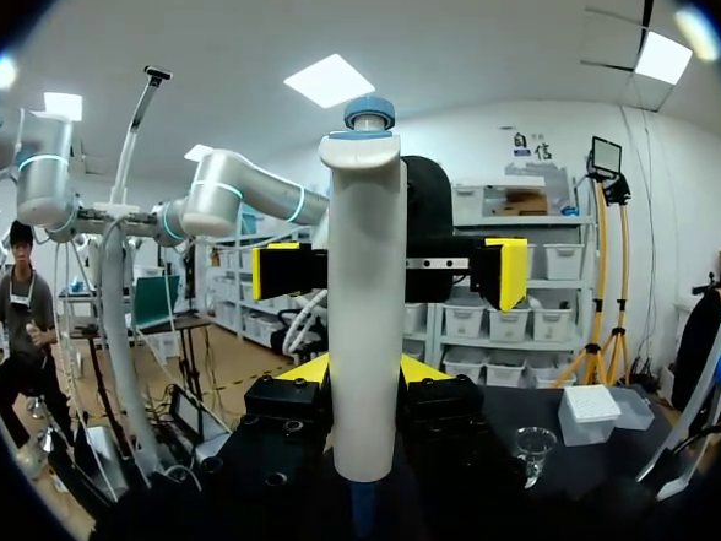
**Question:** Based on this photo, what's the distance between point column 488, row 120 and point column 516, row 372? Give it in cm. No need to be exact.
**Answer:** 219cm

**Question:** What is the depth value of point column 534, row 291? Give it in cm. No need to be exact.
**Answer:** 169cm

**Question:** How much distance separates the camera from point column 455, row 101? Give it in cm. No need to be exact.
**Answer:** 199cm

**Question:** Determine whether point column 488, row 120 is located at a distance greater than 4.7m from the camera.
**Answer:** no

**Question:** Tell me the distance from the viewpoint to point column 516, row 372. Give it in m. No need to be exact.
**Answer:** 1.50m

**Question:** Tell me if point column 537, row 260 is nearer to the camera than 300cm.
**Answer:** yes

